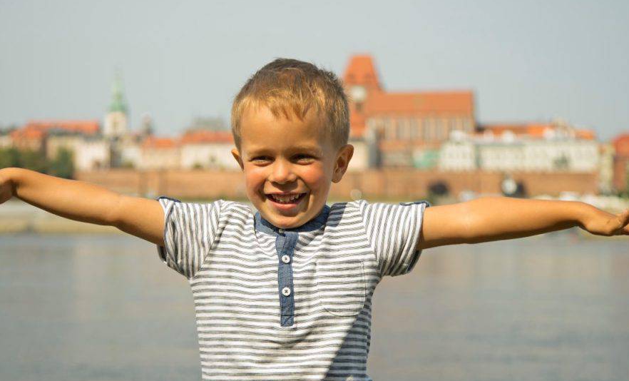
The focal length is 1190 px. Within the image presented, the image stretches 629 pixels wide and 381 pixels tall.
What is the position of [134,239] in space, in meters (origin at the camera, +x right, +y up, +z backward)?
(-6.05, -1.64, -39.75)

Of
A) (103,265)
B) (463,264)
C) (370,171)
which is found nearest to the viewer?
(103,265)

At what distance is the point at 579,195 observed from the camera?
71008 mm

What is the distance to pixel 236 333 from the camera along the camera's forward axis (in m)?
1.64

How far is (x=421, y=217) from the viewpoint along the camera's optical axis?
1.71 m

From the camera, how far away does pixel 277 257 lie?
1.66 m

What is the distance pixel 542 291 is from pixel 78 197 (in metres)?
16.5

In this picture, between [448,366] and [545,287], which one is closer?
[448,366]

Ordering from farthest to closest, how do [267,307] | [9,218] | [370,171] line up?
[370,171], [9,218], [267,307]

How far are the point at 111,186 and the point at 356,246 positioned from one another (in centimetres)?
7138

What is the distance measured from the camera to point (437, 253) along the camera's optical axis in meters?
33.8

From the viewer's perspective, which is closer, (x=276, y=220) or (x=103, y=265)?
(x=276, y=220)

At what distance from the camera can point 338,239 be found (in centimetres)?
170

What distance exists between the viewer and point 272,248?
1672mm

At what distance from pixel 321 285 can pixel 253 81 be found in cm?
30

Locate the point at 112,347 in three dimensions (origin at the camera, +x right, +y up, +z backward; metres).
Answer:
(-1.50, -1.16, -8.76)

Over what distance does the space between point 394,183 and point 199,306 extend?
7156 cm

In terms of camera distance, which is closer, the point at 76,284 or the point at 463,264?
the point at 76,284

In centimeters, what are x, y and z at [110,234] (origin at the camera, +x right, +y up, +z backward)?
(-759, -163, -4408)

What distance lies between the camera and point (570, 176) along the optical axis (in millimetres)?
72774

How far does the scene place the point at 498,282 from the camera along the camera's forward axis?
20001 mm

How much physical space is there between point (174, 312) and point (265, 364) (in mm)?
10644

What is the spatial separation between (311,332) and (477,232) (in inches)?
11.0
